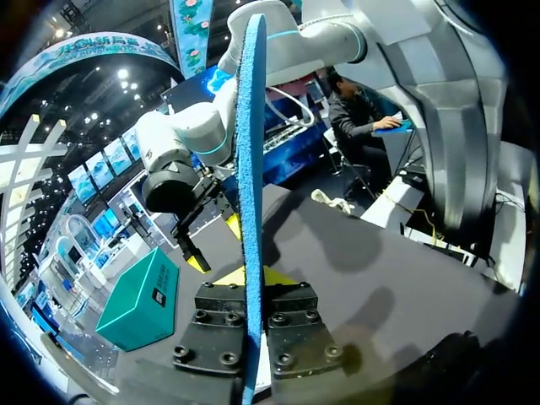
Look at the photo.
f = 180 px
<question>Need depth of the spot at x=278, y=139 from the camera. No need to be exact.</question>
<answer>The spot at x=278, y=139 lies at roughly 2.55 m from the camera.</answer>
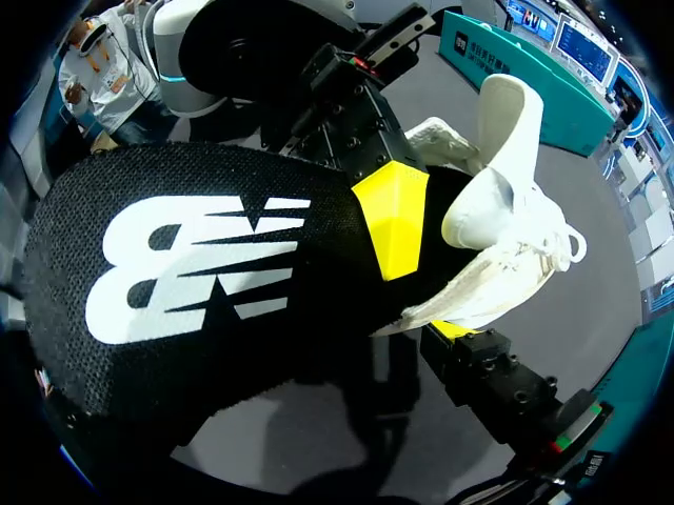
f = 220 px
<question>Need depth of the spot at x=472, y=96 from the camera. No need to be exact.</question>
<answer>The spot at x=472, y=96 lies at roughly 0.29 m from the camera.</answer>
